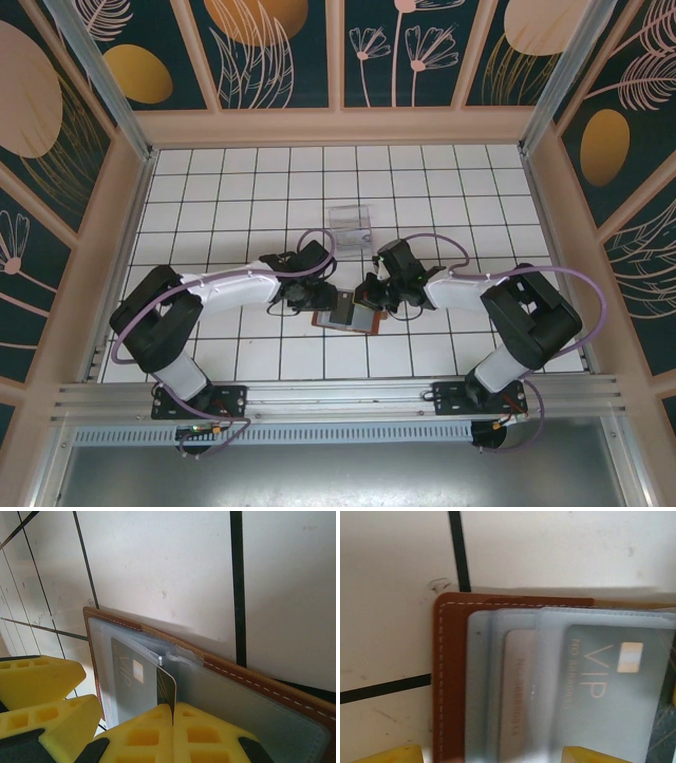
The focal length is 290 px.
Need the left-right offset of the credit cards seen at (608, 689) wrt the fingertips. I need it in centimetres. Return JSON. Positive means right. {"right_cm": 4.2}
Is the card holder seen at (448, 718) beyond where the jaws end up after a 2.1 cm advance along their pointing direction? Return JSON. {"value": false}
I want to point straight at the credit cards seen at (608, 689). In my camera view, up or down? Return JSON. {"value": "up"}
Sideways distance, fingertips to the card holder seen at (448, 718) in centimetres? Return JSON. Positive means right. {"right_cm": -1.5}
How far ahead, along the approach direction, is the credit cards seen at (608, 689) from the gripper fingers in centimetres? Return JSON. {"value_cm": 2.0}
